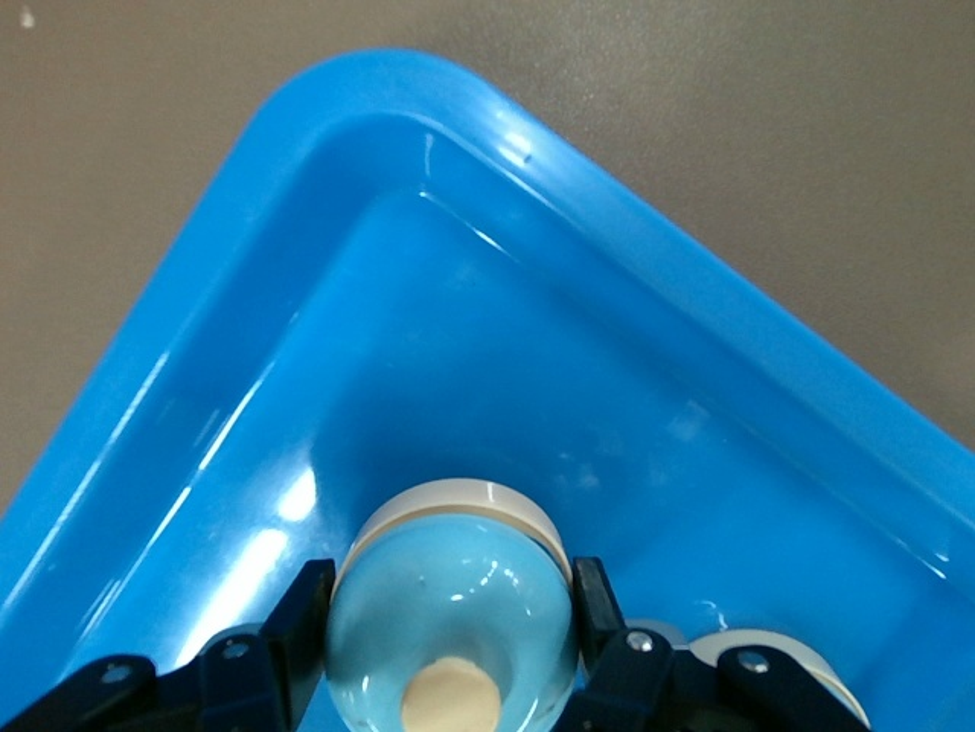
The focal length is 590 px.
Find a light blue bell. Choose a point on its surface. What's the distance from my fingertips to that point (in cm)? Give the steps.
Where the fingertips would meet: at (452, 583), depth ≈ 16.4 cm
Light blue bell: at (453, 612), depth ≈ 12.2 cm
Forward = object depth - fingertip depth = 12.2 - 16.4 = -4.2 cm
Right of the fingertips ≈ 0.3 cm
Down from the fingertips ≈ -0.9 cm
Total distance = √(forward² + right² + down²) = √((-4.2)² + 0.3² + (-0.9)²) = 4.3 cm
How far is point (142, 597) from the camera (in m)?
0.169
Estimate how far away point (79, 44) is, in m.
0.150
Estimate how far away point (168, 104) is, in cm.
15.2
